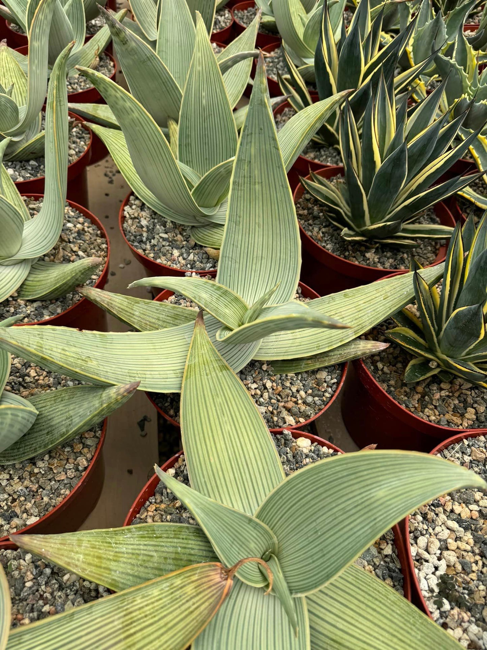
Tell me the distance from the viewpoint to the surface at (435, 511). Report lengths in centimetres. 57.3 centimeters
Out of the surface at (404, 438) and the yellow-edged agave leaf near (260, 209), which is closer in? the yellow-edged agave leaf near (260, 209)
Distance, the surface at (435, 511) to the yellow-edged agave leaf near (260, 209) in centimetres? 27.8 centimeters
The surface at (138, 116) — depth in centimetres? 58.5 centimeters
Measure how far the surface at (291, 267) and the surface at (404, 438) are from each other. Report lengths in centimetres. 20.6 centimeters
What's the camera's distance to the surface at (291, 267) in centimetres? 58.0 centimeters
